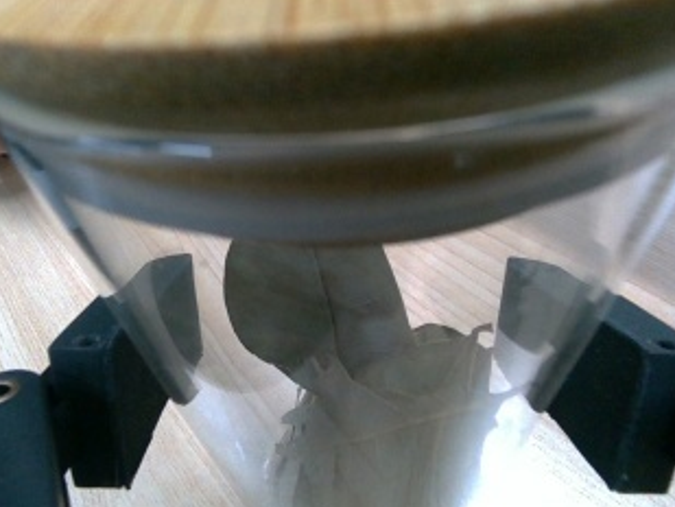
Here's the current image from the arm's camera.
The camera sees the spot at pixel x=628, y=350 at a depth of 7 cm.
Comparing the spot at pixel x=643, y=344 with the spot at pixel x=27, y=357, the object at greater depth is the spot at pixel x=27, y=357.
Seen from the camera, of the spot at pixel x=662, y=261 and the spot at pixel x=621, y=407 the further one is the spot at pixel x=662, y=261.
A straight line from the spot at pixel x=66, y=422 to the spot at pixel x=621, y=407 would be 8 cm long.
